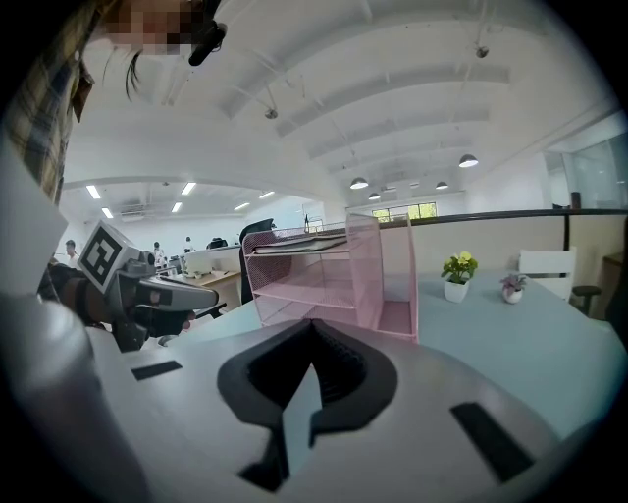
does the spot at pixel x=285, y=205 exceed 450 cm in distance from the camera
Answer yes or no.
Yes
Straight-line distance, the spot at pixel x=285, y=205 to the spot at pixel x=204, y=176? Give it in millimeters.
Approx. 3688 mm
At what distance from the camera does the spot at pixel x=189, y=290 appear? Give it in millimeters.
Approx. 146 mm
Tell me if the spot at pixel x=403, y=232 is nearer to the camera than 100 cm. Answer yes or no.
Yes
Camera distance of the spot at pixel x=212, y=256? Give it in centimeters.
Approx. 161.8 cm
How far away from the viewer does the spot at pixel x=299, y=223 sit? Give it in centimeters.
Approx. 547.4 cm
